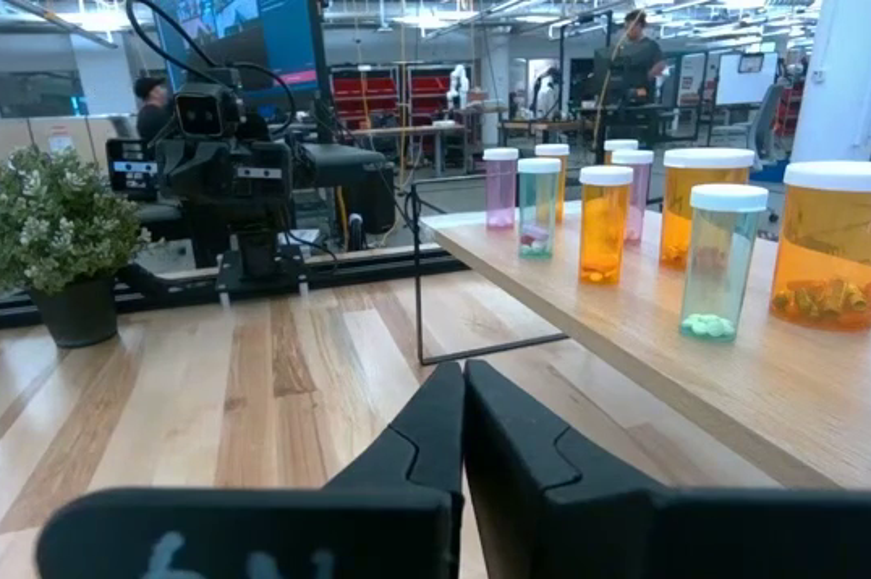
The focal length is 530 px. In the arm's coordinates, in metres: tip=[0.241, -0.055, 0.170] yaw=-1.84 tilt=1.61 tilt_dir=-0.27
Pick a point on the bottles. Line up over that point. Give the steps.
Bottles: pixel (604, 223)
Going straight down, the gripper lands: below the image
Gap right in the image ≈ 0.092 m
Gap up in the image ≈ 0.182 m
Image right, in the arm's axes = (cos(yaw), sin(yaw)) = (cos(-1.84), sin(-1.84)) = (-0.266, -0.964)
Image up, in the arm's axes = (-sin(yaw), cos(yaw)) = (0.964, -0.266)
Move = gap right * image right + gap up * image up = 0.092 * (-0.266, -0.964) + 0.182 * (0.964, -0.266) = (0.151, -0.137) m
Target = tip + move = (0.241, -0.055) + (0.151, -0.137) = (0.392, -0.192) m
Length of the move = sqrt(0.151^2 + (-0.137)^2) = 0.204 m
Lined up to begin with (within 0.02 m)? 0.204 >= 0.02, so no
